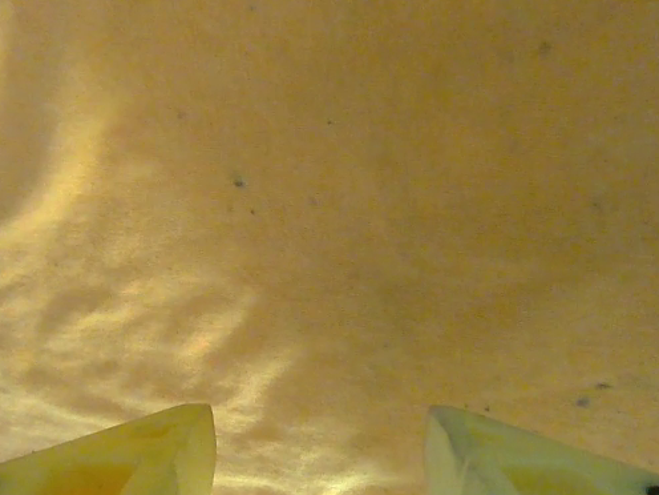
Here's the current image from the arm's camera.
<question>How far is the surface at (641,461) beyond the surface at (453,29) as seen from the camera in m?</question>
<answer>My estimate is 0.028 metres.</answer>
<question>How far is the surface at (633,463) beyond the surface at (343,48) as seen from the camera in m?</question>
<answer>My estimate is 0.022 metres.</answer>
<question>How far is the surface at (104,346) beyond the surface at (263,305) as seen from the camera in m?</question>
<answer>My estimate is 0.024 metres.</answer>
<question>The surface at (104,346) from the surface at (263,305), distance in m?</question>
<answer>It's about 0.063 metres.</answer>
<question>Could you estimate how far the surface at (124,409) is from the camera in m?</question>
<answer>Its depth is about 0.179 metres.</answer>
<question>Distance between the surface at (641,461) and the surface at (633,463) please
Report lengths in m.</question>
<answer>Roughly 0.002 metres in a straight line.</answer>
